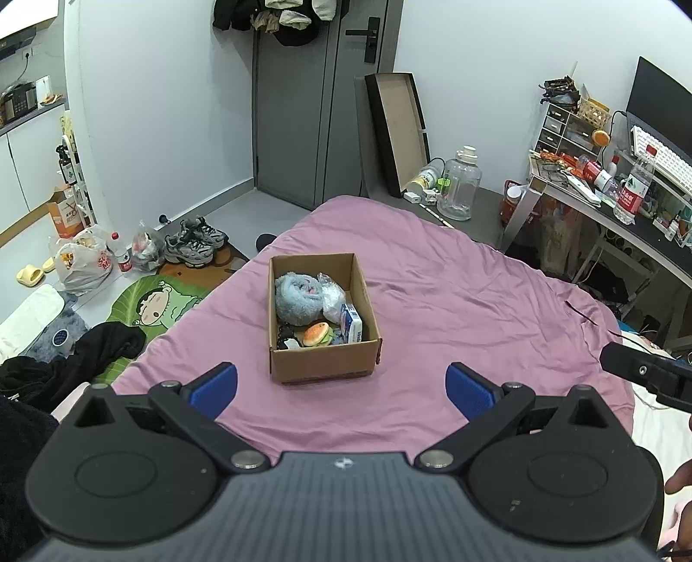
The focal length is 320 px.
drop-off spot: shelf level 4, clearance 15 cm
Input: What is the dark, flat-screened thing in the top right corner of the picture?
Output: It is a computer monitor.
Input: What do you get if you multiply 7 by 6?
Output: Multiplying 7 by 6 gives 42.
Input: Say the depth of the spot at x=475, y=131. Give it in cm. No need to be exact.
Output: 102
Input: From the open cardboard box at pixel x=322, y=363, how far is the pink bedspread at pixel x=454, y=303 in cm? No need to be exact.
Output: 31
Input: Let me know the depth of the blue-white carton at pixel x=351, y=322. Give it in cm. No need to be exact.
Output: 47
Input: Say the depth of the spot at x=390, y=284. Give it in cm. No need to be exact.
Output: 63
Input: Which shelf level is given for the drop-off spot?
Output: The drop-off spot is on shelf level 4.
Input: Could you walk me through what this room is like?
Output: It is a lived-in room with a bed in the middle and a cluttered desk on the right. Shoes, bags and clothes lie on the floor to the left, and a grey door stands at the back. Dark gripper parts with blue pads reach in from the bottom.
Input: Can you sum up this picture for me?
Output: A robotic gripper faces a bed with an open cardboard box of small items on it, in a cluttered room.
